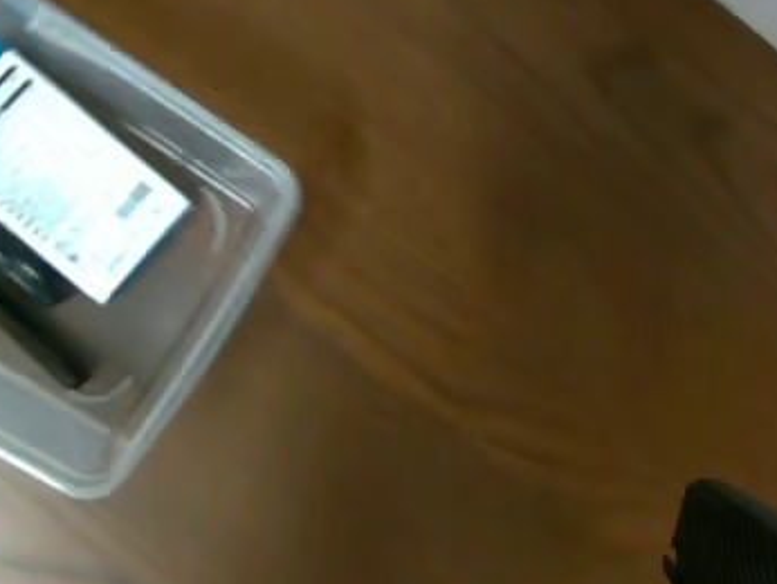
For alignment with the box at 46,176, what lateral step should the arm take?
A) left by 15.3 centimetres
B) right by 15.3 centimetres
A

Distance the end effector must still advance to draw level with the box at 46,176?
A) 50.5 centimetres
B) 31.5 centimetres
C) 19.6 centimetres
D) 12.2 centimetres
B

Tell me the distance from the viewpoint to the tools at 21,324.
A) 4.6 centimetres
B) 9.6 centimetres
C) 41.2 centimetres
D) 19.9 centimetres
C

